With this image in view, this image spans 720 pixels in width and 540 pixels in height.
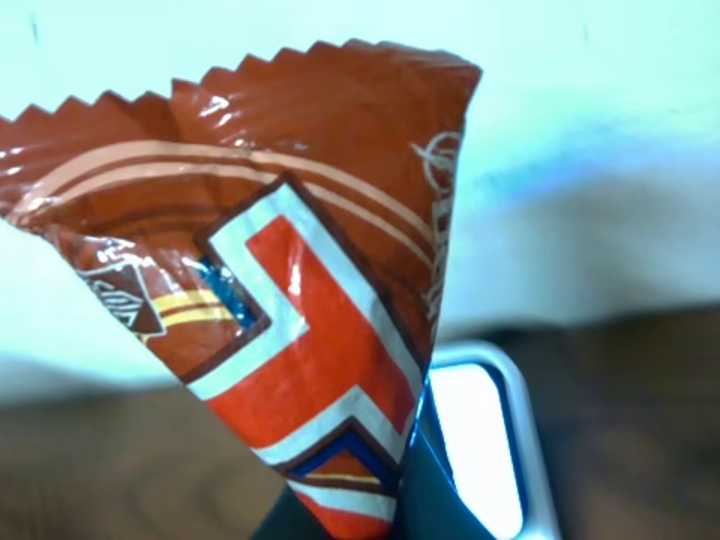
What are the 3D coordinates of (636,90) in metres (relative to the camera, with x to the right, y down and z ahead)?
(0.108, -0.070, 0.189)

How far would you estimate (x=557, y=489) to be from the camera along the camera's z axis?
276mm

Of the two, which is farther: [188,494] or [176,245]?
[188,494]

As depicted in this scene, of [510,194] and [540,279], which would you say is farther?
[540,279]

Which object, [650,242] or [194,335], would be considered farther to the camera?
[650,242]

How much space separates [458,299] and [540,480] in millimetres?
119

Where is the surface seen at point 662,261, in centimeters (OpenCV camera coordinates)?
(16.3, -0.4, 26.3)

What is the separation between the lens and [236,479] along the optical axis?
14.60 inches

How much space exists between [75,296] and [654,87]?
368 millimetres

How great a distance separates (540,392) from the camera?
1.024 ft

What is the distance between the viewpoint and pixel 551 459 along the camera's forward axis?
287 millimetres

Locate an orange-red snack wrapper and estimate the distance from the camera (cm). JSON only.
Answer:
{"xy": [281, 270], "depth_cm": 6.0}

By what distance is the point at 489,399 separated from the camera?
0.23 meters

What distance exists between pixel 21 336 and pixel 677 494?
1.575 feet

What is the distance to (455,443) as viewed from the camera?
236 mm

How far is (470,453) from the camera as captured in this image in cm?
23.1

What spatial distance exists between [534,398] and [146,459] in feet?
1.08

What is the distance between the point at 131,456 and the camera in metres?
0.43
